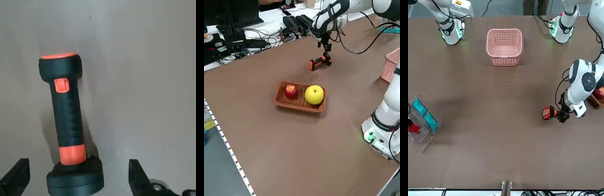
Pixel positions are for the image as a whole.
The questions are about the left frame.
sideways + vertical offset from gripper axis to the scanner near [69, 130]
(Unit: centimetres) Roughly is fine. For the TCP to aim directly at the scanner near [69, 130], the required in-plane correction is 2 cm to the left and 2 cm up.
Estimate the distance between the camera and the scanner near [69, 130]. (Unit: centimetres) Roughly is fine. The camera is separated from the scanner near [69, 130] by 19 cm.
